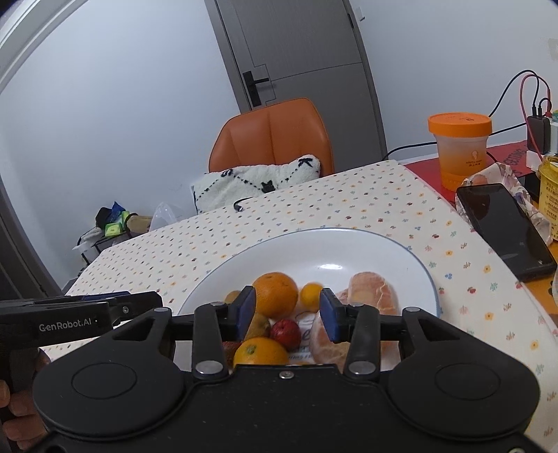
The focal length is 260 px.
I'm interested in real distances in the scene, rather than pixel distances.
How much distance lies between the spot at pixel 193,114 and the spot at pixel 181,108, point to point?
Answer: 9.6 cm
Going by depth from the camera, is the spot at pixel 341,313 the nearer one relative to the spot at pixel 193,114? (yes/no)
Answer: yes
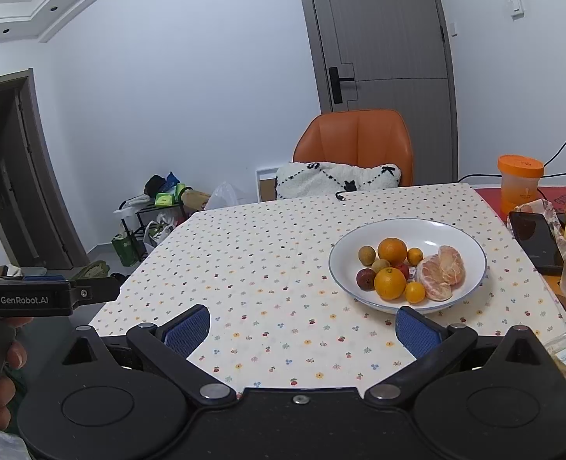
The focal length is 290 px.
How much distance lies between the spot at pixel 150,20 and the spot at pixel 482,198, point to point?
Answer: 228.3 cm
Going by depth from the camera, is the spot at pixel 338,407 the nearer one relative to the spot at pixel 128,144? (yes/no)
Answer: yes
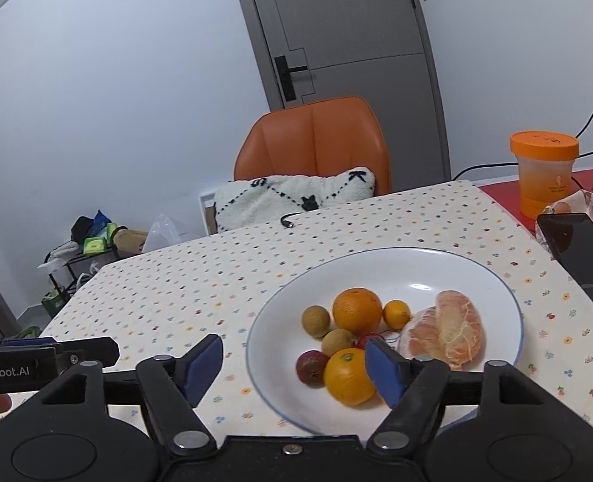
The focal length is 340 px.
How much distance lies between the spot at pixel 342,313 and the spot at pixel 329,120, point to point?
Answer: 80.1 cm
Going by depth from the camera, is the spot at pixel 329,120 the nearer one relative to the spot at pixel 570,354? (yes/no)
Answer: no
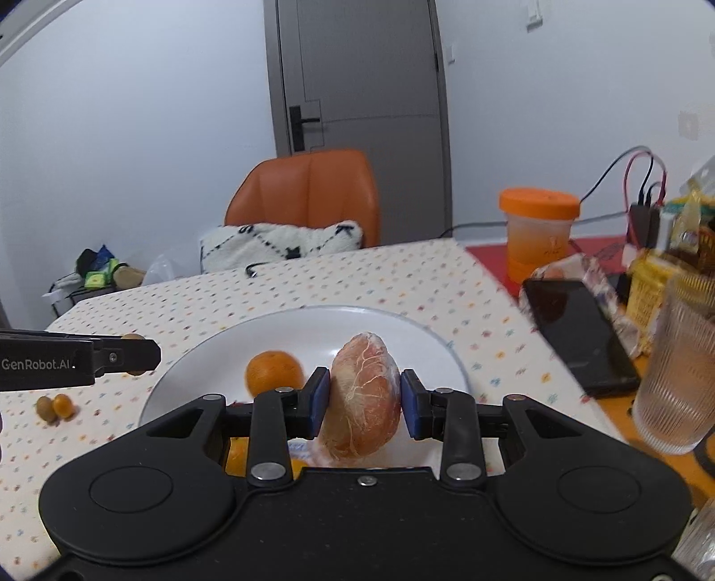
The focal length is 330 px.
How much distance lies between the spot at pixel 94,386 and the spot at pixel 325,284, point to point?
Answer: 30.8 cm
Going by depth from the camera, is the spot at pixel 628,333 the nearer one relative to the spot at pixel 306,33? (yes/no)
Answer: yes
